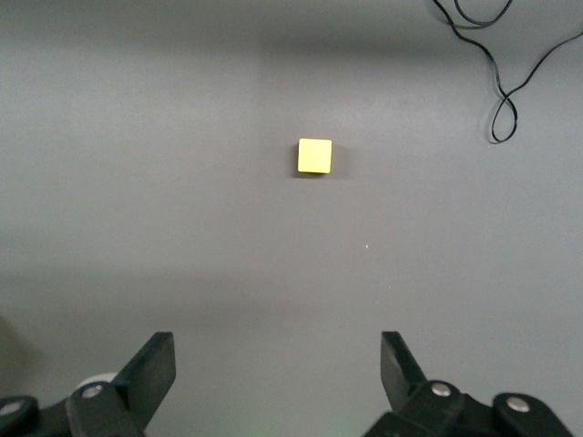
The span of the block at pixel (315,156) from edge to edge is 2.2 in.
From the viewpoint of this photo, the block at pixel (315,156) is 21.5 in away.
